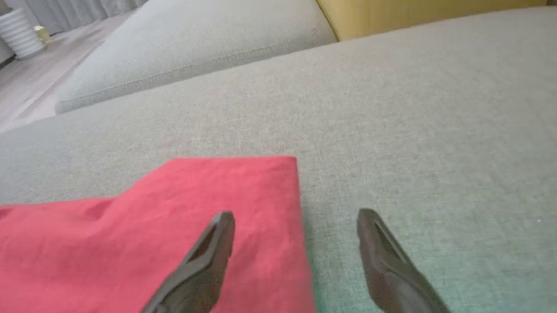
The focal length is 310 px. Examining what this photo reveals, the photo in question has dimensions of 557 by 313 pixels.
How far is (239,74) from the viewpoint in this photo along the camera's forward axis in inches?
13.70

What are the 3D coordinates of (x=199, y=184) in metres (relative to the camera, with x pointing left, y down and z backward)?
(0.035, 0.013, -0.138)

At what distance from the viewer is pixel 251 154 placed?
212mm

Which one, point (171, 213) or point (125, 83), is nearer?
point (171, 213)

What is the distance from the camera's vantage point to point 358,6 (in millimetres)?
488

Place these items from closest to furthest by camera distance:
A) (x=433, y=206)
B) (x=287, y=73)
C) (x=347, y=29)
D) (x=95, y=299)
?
(x=95, y=299) → (x=433, y=206) → (x=287, y=73) → (x=347, y=29)

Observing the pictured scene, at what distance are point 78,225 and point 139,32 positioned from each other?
65.7cm

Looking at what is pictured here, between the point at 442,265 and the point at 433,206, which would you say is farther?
the point at 433,206

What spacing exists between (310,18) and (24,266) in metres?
0.576

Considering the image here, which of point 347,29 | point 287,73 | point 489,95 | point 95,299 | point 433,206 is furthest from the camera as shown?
point 347,29

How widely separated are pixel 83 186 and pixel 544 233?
0.286 meters

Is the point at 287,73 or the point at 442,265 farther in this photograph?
the point at 287,73

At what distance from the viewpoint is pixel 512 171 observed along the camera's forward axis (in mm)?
154

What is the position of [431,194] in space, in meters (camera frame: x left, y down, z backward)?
(-0.080, 0.020, -0.154)

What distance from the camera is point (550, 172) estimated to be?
149 millimetres

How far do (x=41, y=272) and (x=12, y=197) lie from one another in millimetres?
165

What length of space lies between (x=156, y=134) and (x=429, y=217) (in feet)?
0.730

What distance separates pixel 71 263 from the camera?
12.5cm

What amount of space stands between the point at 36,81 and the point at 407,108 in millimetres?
2710

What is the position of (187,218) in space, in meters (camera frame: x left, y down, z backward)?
(0.037, 0.025, -0.124)

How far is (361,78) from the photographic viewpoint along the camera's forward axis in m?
0.266

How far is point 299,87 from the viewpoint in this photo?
0.276 m

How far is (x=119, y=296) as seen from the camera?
0.114 meters
